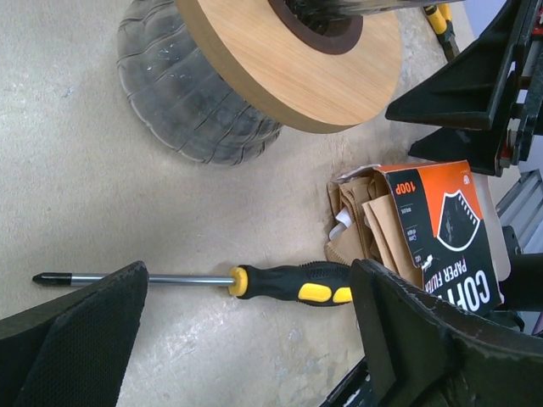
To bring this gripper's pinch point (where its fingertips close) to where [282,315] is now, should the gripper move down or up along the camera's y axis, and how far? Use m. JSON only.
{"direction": "down", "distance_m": 0.050}

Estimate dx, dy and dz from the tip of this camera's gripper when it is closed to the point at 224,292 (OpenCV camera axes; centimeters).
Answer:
(-2.2, 2.8, 7.3)

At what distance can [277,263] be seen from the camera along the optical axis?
0.25m

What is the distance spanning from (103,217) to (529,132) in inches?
11.27

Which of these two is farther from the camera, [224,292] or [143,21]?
[224,292]

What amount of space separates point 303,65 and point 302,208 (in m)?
0.15

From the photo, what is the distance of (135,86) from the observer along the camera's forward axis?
0.600 feet

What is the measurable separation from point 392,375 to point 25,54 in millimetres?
209

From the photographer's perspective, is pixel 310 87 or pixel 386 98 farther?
pixel 386 98

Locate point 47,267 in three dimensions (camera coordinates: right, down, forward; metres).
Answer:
(-0.103, 0.029, 0.166)

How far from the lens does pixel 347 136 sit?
319mm

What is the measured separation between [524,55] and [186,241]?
250 millimetres

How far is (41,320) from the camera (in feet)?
0.28

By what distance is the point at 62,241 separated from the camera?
17.2 centimetres

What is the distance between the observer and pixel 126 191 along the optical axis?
0.639 feet

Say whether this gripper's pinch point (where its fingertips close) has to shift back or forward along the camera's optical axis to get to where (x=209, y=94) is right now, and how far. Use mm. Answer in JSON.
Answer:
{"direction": "forward", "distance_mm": 24}

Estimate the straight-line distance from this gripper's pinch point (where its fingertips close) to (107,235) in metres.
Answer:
0.09

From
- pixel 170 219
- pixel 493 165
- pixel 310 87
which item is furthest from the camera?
pixel 493 165

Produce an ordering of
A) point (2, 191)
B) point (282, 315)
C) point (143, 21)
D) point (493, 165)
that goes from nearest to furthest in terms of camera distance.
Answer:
point (2, 191) → point (143, 21) → point (282, 315) → point (493, 165)

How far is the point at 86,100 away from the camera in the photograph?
19.0cm

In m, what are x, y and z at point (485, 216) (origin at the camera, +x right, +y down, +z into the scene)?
(0.205, 0.013, 0.345)

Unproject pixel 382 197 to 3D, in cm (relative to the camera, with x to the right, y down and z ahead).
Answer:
(7.8, -0.4, 25.7)

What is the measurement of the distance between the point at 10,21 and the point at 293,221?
7.65 inches

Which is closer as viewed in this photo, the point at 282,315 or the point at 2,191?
the point at 2,191

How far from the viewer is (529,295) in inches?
14.43

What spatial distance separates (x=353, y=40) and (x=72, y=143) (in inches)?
5.64

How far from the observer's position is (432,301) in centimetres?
10.0
